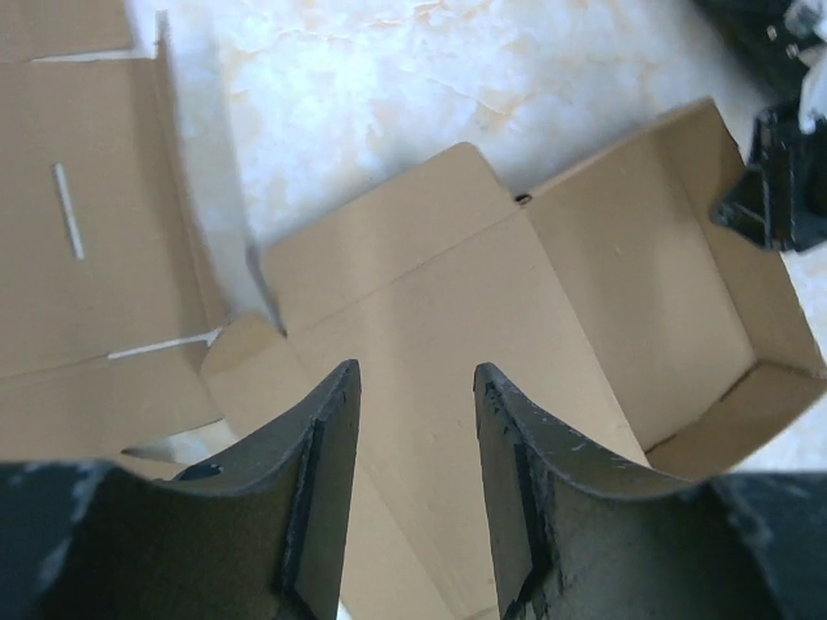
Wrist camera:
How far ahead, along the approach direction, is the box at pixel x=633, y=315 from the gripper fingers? 7.7 in.
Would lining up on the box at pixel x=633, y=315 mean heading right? Yes.
